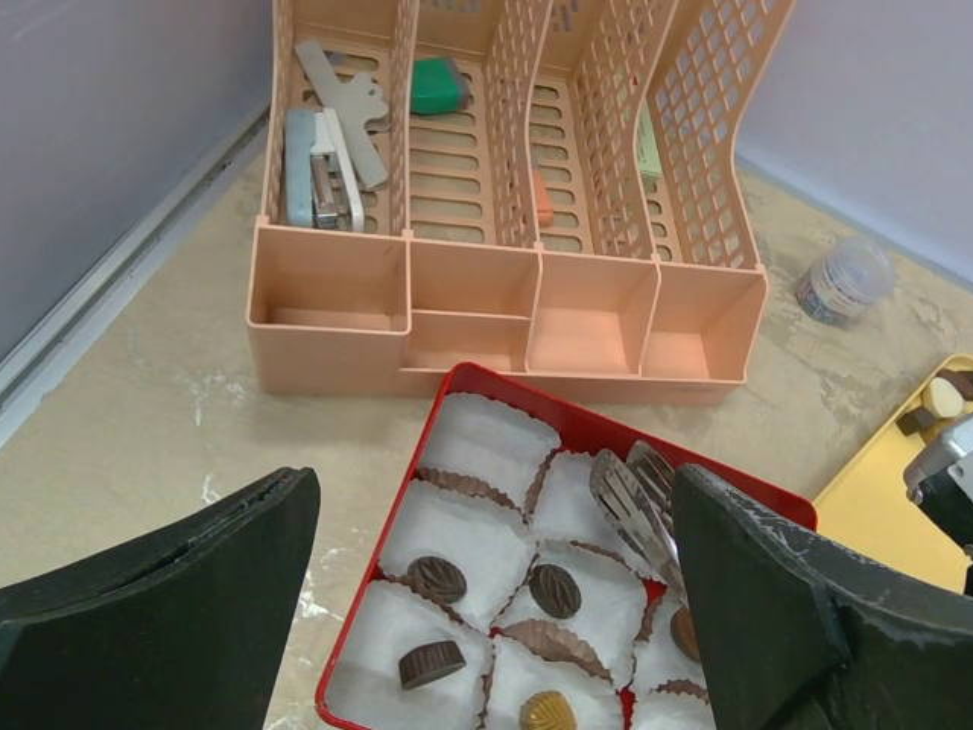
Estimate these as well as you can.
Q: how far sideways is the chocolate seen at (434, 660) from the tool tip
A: 1.6 inches left.
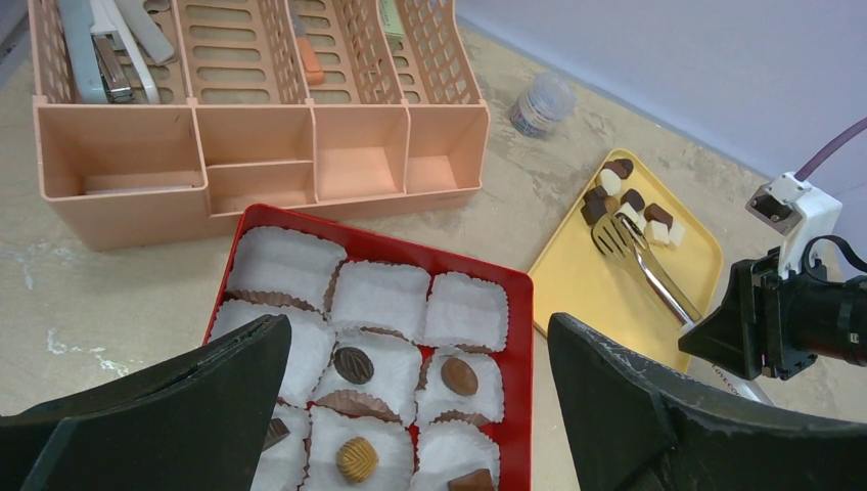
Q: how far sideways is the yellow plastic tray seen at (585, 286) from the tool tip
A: 6.8 inches right.
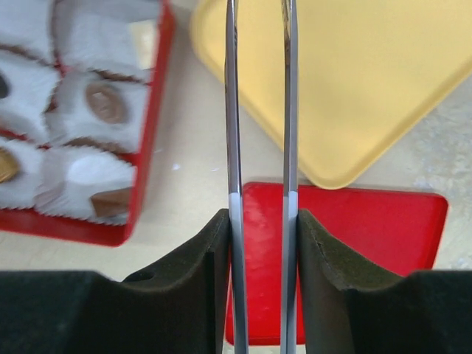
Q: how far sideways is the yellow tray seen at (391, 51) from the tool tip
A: 4.9 inches right.
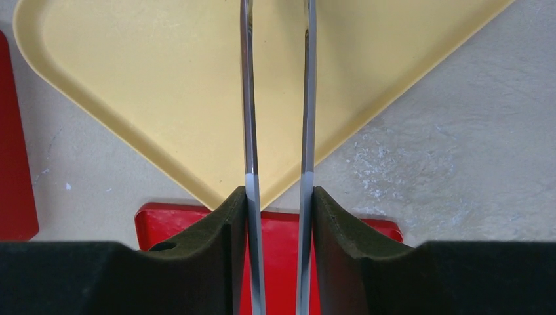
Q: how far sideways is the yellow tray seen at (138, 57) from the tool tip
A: 4.1 inches left.
